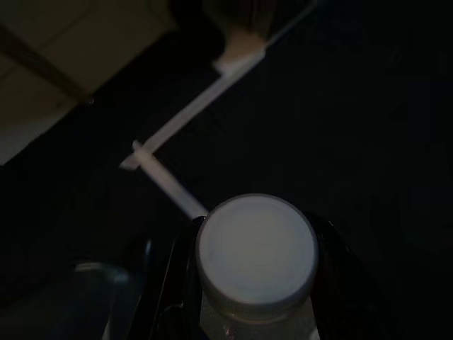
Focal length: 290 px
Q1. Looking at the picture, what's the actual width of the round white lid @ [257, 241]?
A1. Around 1.2 inches across.

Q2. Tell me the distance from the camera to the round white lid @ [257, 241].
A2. Maybe 3.0 inches.

